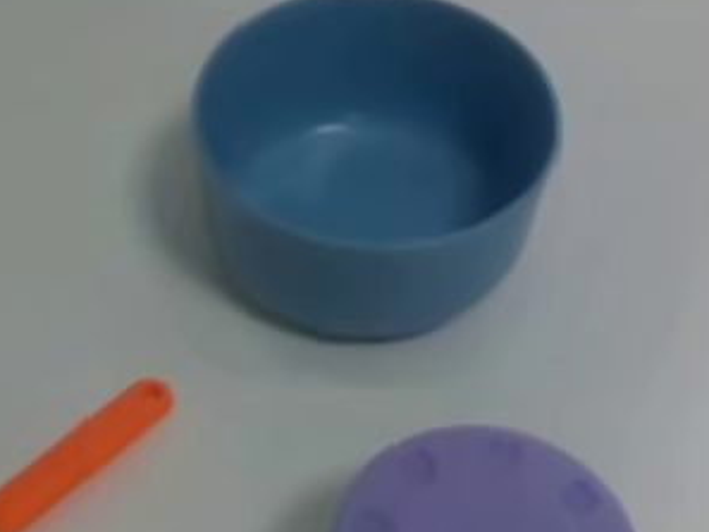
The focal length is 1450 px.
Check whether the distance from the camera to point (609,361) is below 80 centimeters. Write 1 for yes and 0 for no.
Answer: 1
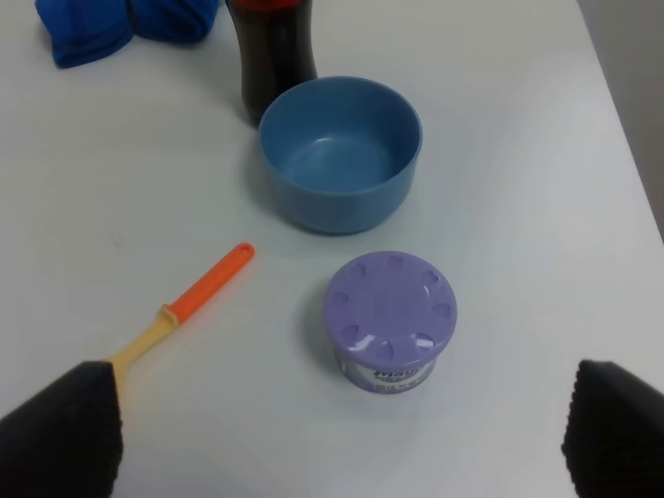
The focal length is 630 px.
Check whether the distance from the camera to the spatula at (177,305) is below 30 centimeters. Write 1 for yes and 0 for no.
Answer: 0
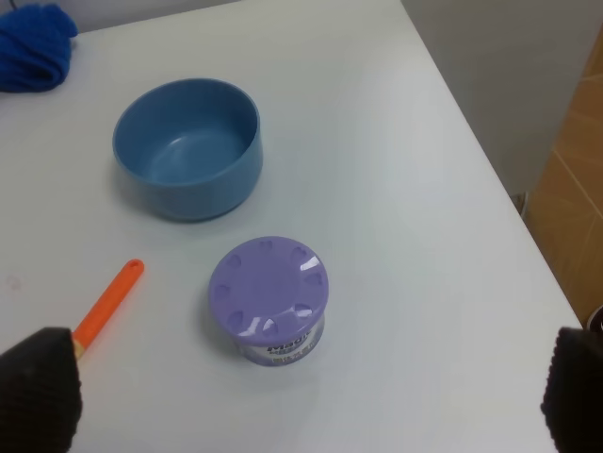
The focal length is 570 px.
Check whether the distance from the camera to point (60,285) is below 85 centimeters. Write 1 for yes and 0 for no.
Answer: 1
